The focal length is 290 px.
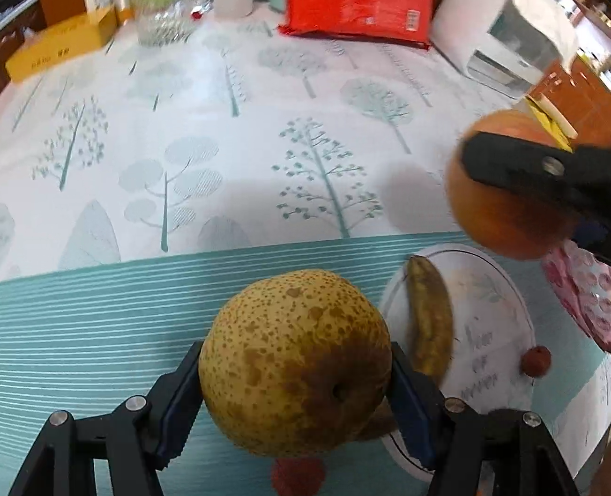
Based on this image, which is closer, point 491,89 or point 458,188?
point 458,188

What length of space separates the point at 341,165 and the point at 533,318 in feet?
0.820

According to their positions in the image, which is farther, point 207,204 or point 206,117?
point 206,117

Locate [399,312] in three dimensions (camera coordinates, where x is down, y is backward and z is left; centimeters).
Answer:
(4.4, -19.2, -6.7)

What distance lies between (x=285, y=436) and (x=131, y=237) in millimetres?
165

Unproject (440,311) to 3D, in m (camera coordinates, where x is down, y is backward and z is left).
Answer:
(0.040, -0.170, -0.088)

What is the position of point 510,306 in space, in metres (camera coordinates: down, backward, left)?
(0.051, -0.222, -0.199)

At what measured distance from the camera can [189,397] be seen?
3.04 inches

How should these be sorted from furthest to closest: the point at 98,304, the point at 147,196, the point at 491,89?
the point at 491,89 > the point at 147,196 > the point at 98,304

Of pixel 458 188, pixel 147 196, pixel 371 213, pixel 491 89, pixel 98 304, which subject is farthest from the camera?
pixel 491 89

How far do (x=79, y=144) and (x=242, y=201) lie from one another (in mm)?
172

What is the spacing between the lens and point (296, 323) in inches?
2.96

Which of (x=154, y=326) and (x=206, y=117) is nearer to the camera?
(x=154, y=326)

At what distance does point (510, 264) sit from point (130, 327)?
0.336 metres

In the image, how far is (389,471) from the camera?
143 mm

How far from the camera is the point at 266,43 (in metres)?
0.307

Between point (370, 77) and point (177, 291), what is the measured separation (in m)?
0.332

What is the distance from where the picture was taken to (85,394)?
121 millimetres

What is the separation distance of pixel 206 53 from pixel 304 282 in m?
0.333

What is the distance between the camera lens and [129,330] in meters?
0.146

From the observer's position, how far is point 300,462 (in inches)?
4.66

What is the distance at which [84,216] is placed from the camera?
16.7 centimetres

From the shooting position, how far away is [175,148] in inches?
8.16
